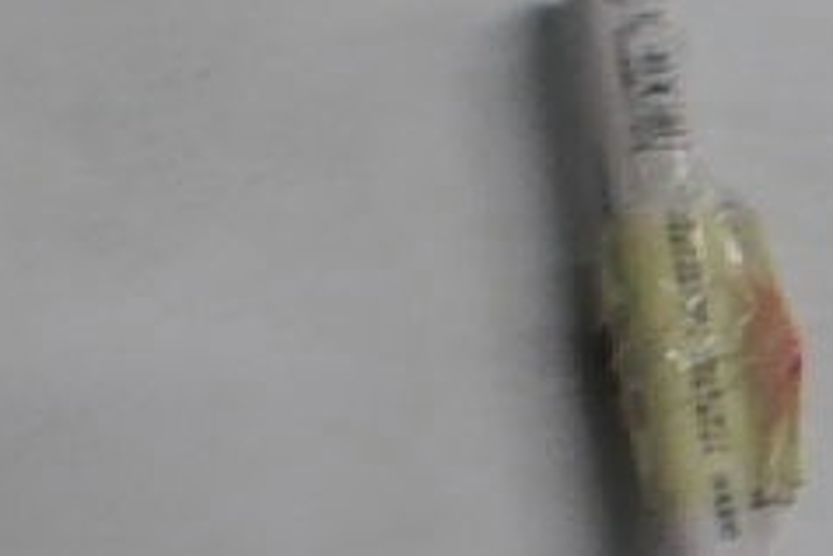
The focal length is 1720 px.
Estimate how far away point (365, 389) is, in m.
0.259
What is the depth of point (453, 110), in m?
0.266
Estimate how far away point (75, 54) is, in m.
0.263
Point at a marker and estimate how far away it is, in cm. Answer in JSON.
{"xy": [705, 337], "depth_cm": 23.6}
